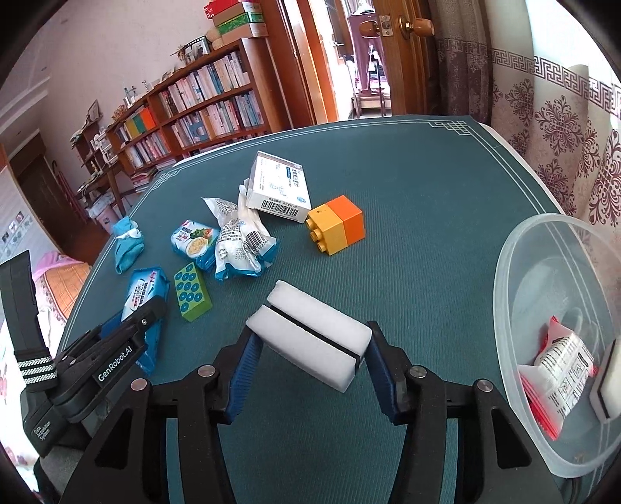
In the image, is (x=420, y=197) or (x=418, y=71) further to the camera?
(x=418, y=71)

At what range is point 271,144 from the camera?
0.41m

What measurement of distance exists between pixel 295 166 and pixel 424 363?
0.26 meters

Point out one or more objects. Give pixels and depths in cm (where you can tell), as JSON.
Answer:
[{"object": "clear tub", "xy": [516, 248]}, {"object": "white sponge", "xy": [311, 335], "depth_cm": 9.2}]

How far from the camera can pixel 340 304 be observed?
0.18 m

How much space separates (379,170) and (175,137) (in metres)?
1.63

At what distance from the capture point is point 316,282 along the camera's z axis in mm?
198

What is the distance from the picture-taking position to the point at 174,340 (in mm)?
191

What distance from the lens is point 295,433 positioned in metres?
0.12

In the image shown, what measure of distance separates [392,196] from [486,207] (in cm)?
10.9

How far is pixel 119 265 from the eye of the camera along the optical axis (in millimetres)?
269

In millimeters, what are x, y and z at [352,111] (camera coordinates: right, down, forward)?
(536, -2000, 2667)

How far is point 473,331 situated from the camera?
13.7 cm

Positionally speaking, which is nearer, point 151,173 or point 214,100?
point 214,100

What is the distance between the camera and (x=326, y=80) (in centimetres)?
180.9

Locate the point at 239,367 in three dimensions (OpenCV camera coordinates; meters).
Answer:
(-0.026, 0.038, 0.078)

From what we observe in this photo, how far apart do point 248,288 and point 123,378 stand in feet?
0.59

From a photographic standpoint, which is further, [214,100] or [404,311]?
[214,100]
